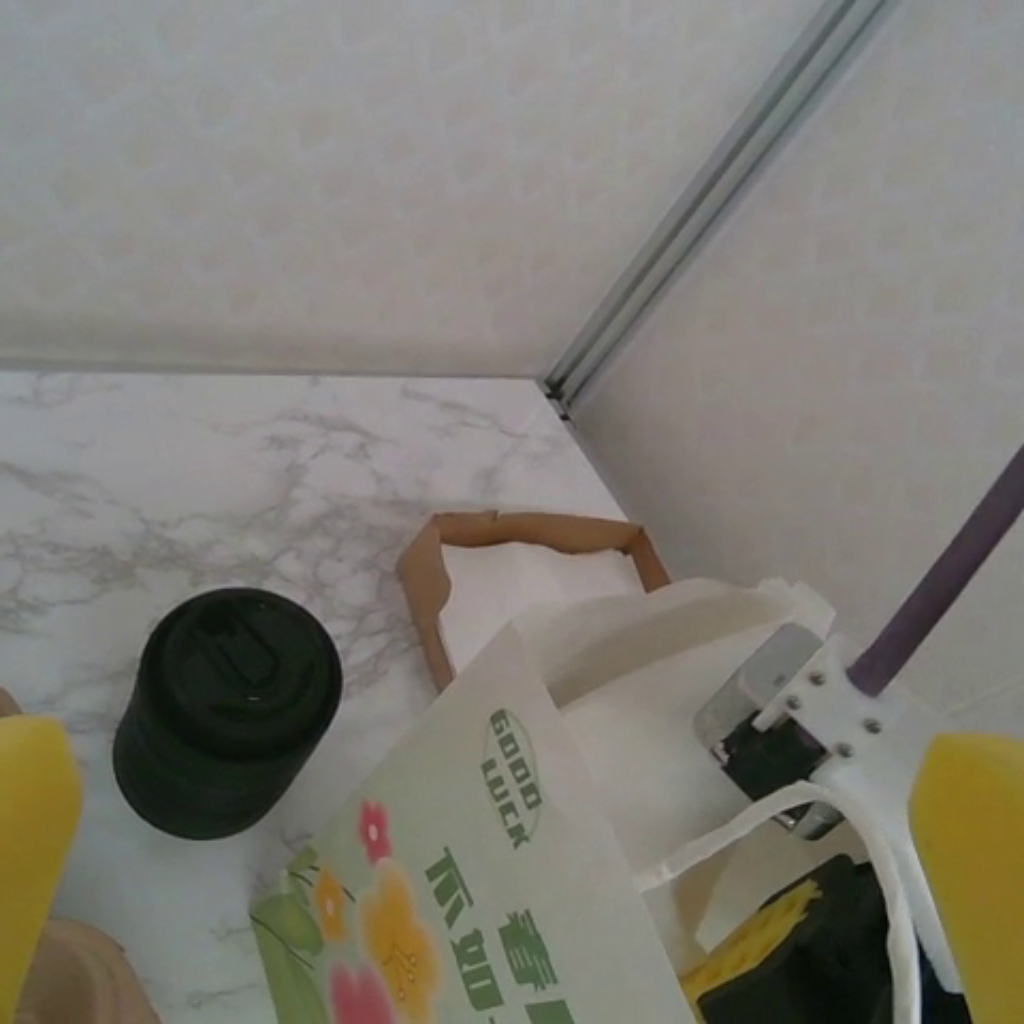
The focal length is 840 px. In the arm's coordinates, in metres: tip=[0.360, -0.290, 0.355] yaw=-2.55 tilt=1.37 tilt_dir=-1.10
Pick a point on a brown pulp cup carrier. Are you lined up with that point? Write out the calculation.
Brown pulp cup carrier: pixel (80, 980)
Spot straight below the gripper: below the image
Gap right in the image ≈ -0.013 m
Gap up in the image ≈ 0.049 m
Image right, in the arm's axes = (cos(yaw), sin(yaw)) = (cos(-2.55), sin(-2.55)) = (-0.830, -0.558)
Image up, in the arm's axes = (-sin(yaw), cos(yaw)) = (0.558, -0.830)
Move = gap right · image right + gap up · image up = -0.013 · (-0.830, -0.558) + 0.049 · (0.558, -0.830) = (0.038, -0.033) m
New position = tip + move = (0.360, -0.290) + (0.038, -0.033) = (0.398, -0.323) m
Length of the move = √(0.038² + (-0.033)²) = 0.050 m
Lined up (within 0.02 m)? 0.050 ≥ 0.02, so no
